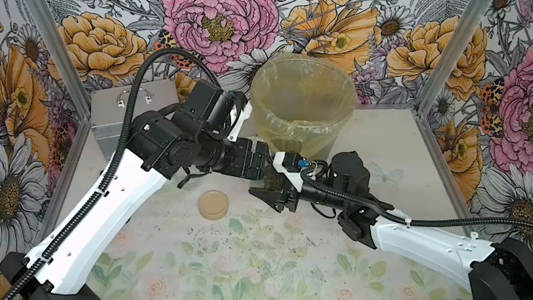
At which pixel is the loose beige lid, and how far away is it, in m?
(213, 204), 0.996 m
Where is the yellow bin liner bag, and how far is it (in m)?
(302, 101), 1.023 m
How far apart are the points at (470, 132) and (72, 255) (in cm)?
107.8
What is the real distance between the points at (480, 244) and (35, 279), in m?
0.571
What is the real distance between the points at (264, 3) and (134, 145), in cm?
69.4
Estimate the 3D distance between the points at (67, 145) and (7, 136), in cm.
32.2
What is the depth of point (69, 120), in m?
1.171
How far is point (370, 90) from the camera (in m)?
1.231
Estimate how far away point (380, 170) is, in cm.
106.7
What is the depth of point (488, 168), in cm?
95.8
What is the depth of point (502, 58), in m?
0.907
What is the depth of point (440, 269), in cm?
51.6
